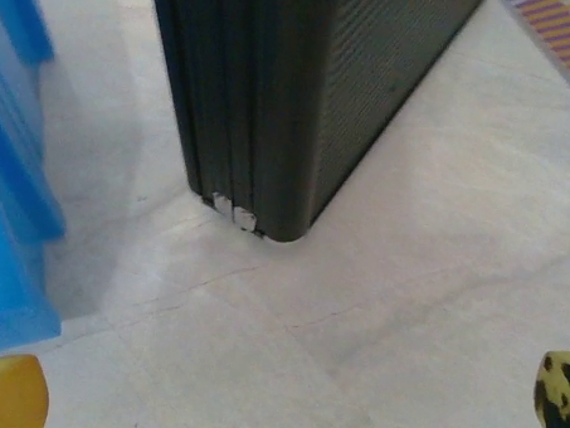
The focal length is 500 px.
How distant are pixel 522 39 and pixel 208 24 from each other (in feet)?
0.94

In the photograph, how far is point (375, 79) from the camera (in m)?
0.20

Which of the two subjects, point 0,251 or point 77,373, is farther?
point 77,373

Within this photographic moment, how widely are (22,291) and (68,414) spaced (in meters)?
0.07

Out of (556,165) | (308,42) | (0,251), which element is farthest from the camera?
(556,165)

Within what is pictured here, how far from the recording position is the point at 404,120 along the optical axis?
0.974ft

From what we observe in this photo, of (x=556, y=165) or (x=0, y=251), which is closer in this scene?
(x=0, y=251)

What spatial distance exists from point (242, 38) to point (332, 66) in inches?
1.12

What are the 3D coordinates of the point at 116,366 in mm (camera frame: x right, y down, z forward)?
(-71, 64, 210)

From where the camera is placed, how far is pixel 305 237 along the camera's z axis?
0.818 feet

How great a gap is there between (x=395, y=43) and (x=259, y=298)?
0.13 m

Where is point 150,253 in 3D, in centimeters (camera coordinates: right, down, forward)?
(-6.5, 1.9, 24.0)

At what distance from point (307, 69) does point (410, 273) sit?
135 mm

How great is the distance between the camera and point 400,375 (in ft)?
0.70

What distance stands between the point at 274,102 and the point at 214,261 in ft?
0.35

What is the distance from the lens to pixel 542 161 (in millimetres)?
285

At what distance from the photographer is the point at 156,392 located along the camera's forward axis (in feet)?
0.67

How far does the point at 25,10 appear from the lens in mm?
278

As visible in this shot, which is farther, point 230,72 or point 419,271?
point 419,271

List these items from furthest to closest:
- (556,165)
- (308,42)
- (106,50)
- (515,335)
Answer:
1. (106,50)
2. (556,165)
3. (515,335)
4. (308,42)

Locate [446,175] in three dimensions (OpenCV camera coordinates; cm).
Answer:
(9.0, -2.2, 27.6)

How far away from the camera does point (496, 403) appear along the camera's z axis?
0.689ft

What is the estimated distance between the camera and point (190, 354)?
0.21 metres
